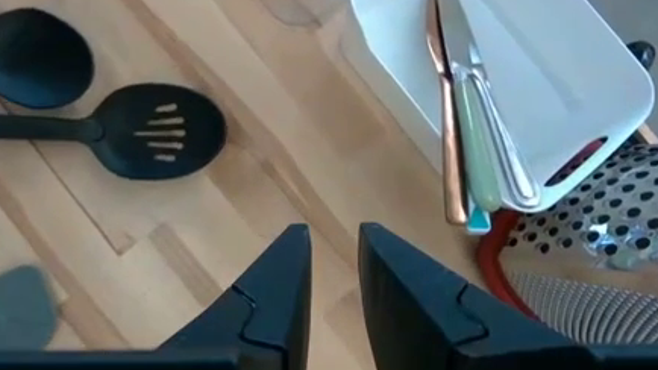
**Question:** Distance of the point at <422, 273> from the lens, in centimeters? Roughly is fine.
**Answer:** The camera is 8cm from the point at <422, 273>.

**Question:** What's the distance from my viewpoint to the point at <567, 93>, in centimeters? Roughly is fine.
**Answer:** The point at <567, 93> sits about 41cm away.

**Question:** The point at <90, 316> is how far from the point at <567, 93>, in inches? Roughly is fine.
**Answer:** Around 16in, point to point.

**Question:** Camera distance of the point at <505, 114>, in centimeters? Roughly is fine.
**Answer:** 41cm, roughly.

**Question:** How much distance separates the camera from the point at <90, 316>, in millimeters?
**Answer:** I'd estimate 345mm.

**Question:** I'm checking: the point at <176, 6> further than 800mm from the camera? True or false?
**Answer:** False

